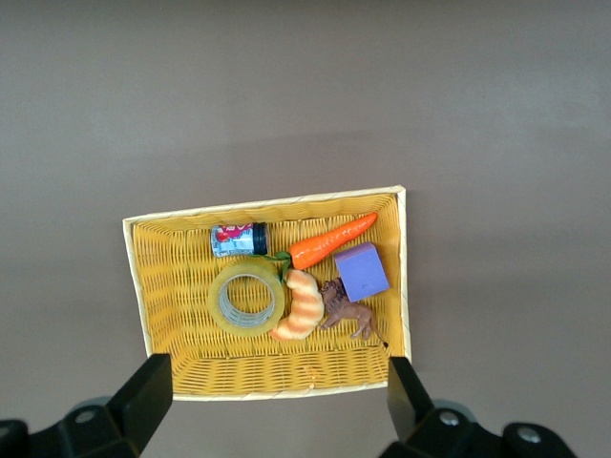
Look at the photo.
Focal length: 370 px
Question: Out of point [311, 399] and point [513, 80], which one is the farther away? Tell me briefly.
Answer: Point [311, 399] is further.

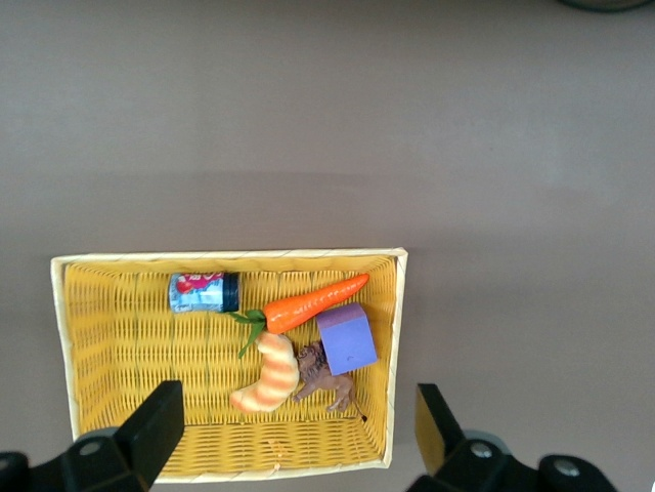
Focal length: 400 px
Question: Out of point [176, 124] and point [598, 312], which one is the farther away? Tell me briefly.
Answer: Point [598, 312] is further.

